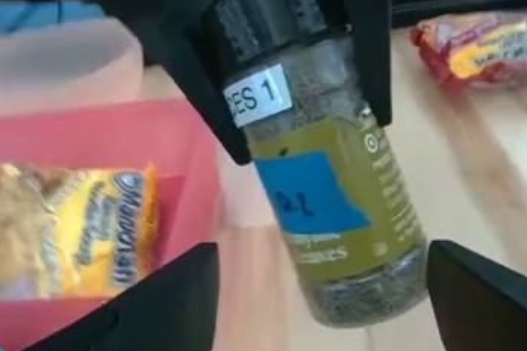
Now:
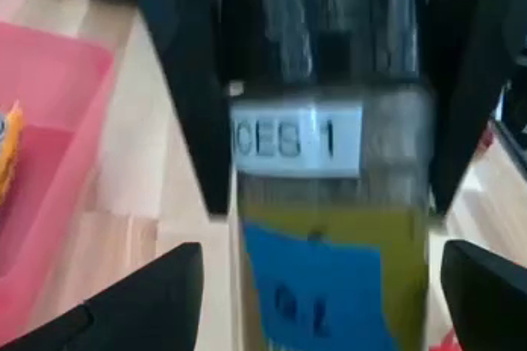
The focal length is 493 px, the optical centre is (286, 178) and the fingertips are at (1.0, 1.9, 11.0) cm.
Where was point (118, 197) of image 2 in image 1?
[242, 214]
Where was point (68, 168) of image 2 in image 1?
[187, 200]
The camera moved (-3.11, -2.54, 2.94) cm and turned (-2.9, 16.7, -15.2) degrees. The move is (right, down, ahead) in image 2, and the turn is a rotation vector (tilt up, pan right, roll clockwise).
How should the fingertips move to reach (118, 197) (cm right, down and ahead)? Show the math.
Match in image 1: (242, 214)
Lens distortion: small
Corrected for the turn = (242, 214) rotated by (2.9, -16.7, 15.2) degrees = (85, 157)
Shift in y = 157 - 197 = -40 px
Pixels from centre = 157 - 178 = -21 px
Depth = (focal length * move down - pixels from centre * move ahead) / shift = (493 * (-2.54) - (-21) * 2.94) / (-40) = (-1252.22 - (-61.74)) / (-40) = -1190.48 / (-40) = 29.8 cm
Right of the camera = (x - centre x) * depth / focal length = (118 - 286) * 29.8 / 493 = -10.2 cm
Down from the camera = (y - centre y) * depth / focal length = (197 - 178) * 29.8 / 493 = 1.1 cm
From the fingertips = (right, down, depth) - fingertips = (-10.2, 1.1, 29.8) - (1.0, 1.9, 11.0) = (-11.2, -0.8, 18.8) cm
Between the fingers? no
